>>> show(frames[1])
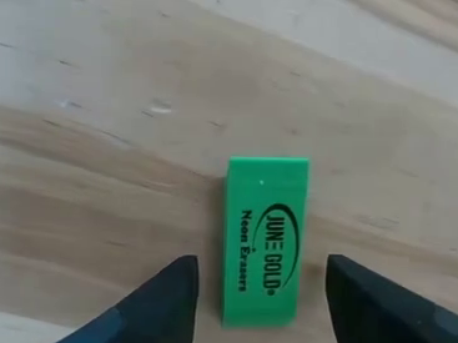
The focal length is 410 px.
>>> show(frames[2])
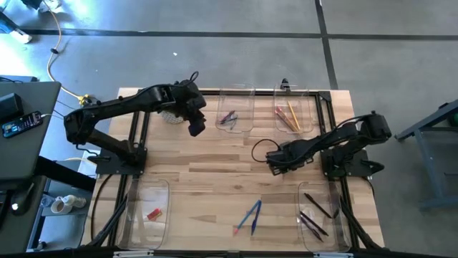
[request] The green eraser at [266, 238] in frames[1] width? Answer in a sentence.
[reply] The width across the green eraser at [266, 238] in frames[1] works out to 1.9 cm.
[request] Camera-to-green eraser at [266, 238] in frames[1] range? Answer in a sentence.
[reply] As far as I can tell, the green eraser at [266, 238] in frames[1] is 10.0 cm from the camera.
